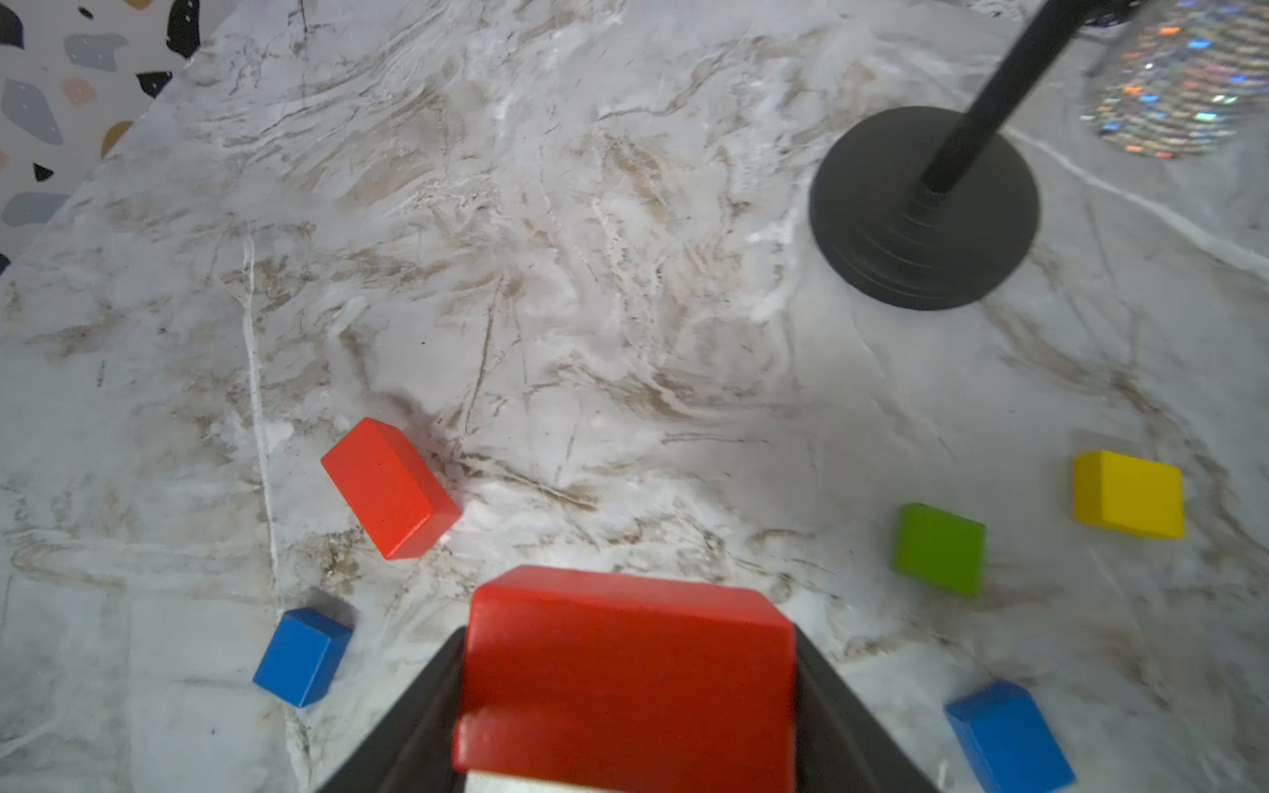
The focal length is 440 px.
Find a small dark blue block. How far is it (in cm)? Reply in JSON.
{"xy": [1015, 755], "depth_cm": 17.1}
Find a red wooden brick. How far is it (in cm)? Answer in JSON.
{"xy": [398, 499], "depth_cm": 20.7}
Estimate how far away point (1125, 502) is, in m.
0.191
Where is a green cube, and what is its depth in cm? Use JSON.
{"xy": [940, 543], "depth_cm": 19.3}
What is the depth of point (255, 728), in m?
0.214
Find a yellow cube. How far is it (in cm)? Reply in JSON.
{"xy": [1125, 488], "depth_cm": 19.2}
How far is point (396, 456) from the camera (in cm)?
21.4
